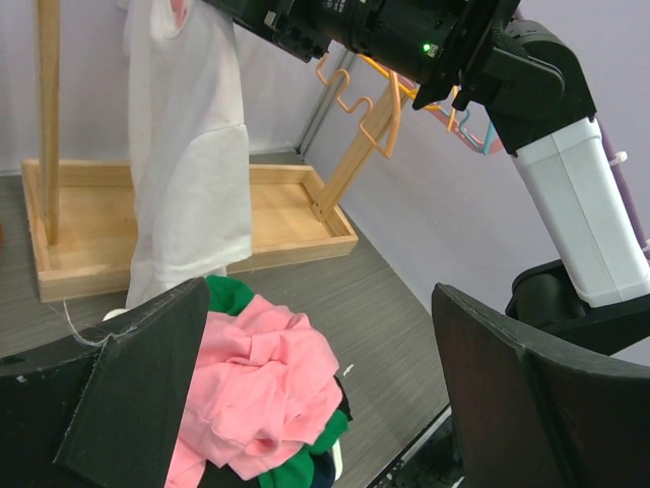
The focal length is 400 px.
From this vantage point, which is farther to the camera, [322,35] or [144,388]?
[322,35]

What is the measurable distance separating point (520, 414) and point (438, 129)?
0.830 m

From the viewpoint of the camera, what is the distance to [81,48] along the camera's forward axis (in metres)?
0.594

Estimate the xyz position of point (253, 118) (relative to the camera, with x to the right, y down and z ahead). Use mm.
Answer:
(-168, -298, 930)

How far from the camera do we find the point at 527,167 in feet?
0.954

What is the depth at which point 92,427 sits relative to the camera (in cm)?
7.6

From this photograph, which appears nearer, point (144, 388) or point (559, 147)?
point (144, 388)

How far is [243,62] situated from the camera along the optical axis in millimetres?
792

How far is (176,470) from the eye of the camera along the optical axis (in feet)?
1.188

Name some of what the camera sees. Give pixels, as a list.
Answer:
- t-shirt (193, 153)

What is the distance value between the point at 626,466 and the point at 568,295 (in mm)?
370

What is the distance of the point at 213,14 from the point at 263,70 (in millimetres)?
541

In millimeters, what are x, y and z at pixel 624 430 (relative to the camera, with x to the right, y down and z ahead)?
(43, 27, 56)

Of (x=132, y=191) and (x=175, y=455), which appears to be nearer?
(x=175, y=455)

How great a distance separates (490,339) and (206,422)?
12.83 inches

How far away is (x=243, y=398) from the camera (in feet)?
1.226

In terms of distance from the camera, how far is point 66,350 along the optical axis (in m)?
0.080

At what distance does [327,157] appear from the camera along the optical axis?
1062 mm
